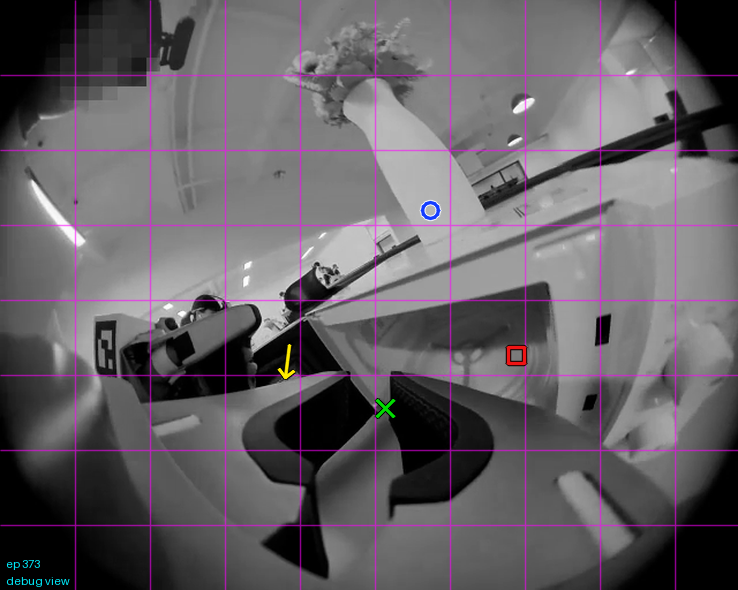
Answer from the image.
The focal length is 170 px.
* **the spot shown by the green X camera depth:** 0.308 m
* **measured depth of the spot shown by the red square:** 0.208 m
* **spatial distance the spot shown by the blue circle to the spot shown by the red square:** 0.245 m
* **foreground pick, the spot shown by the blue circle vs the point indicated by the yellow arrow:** the spot shown by the blue circle
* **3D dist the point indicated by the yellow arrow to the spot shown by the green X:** 0.202 m
